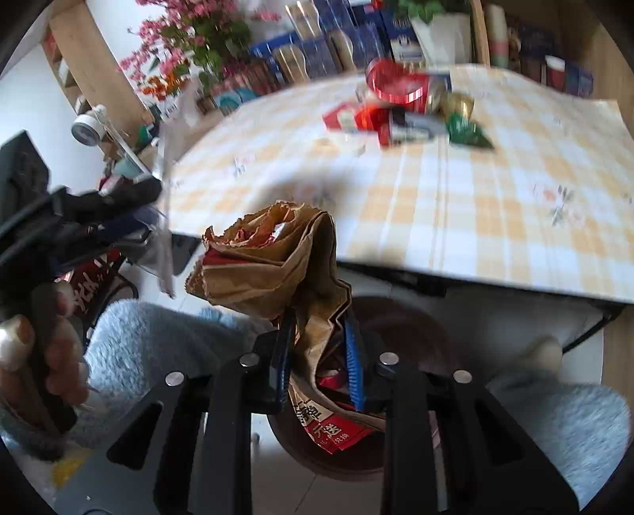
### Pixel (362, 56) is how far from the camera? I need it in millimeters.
around 633 millimeters

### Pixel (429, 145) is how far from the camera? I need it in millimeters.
around 251 millimeters

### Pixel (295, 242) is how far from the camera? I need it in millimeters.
around 109 millimeters

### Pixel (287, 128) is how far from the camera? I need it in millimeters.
around 405 millimeters

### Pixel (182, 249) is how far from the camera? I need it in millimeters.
around 1057 millimeters

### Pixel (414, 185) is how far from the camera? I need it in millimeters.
around 220 millimeters

